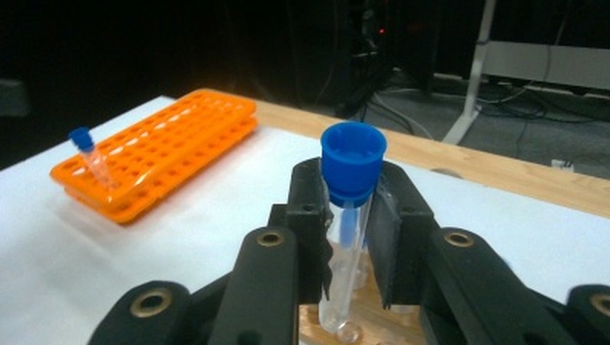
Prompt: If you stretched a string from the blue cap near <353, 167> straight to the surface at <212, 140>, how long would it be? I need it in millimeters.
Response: 399 millimeters or so.

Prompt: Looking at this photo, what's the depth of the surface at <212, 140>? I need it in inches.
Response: Roughly 17.4 inches from the viewpoint.

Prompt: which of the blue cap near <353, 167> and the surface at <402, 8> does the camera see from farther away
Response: The surface at <402, 8> is further away.

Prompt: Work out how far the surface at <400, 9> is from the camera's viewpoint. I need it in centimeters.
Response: I'd say 186.7 centimeters.

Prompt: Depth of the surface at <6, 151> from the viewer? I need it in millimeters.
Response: Roughly 952 millimeters from the viewpoint.

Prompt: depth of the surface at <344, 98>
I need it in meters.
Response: Its depth is about 1.683 meters.

